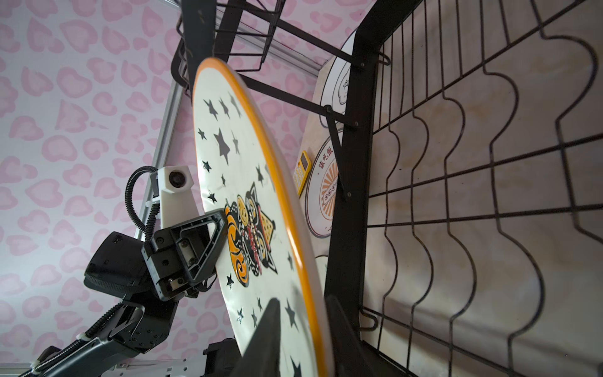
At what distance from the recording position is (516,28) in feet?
0.55

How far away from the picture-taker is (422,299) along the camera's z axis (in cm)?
19.0

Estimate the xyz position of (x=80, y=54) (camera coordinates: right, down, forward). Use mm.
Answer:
(-579, -336, 556)

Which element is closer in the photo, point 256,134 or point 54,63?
point 256,134

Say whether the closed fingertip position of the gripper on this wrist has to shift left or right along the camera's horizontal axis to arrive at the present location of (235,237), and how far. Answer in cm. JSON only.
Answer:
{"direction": "left", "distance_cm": 5.1}

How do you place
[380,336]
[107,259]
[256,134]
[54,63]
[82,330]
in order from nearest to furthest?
[256,134]
[380,336]
[107,259]
[54,63]
[82,330]

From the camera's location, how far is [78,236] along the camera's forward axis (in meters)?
0.60

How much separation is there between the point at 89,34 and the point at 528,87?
88.6 centimetres

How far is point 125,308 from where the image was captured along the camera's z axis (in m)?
0.31

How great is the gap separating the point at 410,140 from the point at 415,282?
0.14 meters

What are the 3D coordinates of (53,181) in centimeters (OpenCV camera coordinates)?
(-66.4, -2.3, 56.6)

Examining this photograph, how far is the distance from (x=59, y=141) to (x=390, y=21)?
2.699ft

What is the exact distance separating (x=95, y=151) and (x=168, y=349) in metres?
0.62

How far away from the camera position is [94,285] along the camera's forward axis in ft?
0.89

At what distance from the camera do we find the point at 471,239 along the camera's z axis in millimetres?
165

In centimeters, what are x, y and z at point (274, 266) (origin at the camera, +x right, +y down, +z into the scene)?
(-1.3, 3.8, 11.3)

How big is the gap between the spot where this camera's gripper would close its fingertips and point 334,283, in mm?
167

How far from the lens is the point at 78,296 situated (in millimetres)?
609

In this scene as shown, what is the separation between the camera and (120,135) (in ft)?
1.98

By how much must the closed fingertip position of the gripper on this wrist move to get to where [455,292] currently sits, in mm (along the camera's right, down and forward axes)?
(125, 26, 73)

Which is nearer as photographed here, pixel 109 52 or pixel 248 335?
pixel 248 335

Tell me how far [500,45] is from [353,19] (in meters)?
0.44

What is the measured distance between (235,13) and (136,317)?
1.278 feet

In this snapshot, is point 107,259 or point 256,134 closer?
point 256,134

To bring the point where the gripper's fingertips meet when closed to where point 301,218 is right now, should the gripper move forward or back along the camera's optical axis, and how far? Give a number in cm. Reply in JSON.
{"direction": "back", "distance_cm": 2.5}

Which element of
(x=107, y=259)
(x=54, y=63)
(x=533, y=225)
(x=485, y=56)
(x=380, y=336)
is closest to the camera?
(x=533, y=225)

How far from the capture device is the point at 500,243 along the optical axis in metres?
0.15
